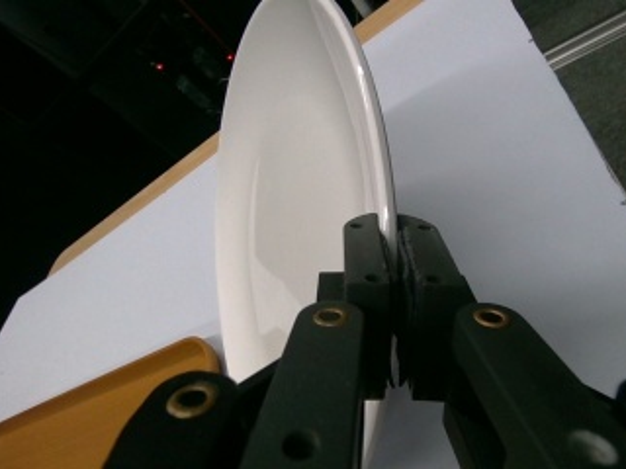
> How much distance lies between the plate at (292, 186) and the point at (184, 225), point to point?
232 mm
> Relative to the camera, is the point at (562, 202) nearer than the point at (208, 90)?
yes
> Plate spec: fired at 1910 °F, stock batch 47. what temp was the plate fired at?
The plate was fired at 1910 °F.
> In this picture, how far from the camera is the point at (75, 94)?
1384 mm
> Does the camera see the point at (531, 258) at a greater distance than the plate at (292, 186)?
no
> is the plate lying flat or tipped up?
tipped up, nearly on edge
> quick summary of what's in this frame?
A black gripper holds a white plate by its rim over a white-topped table, with part of an orange-brown tray at the lower left.
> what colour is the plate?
white
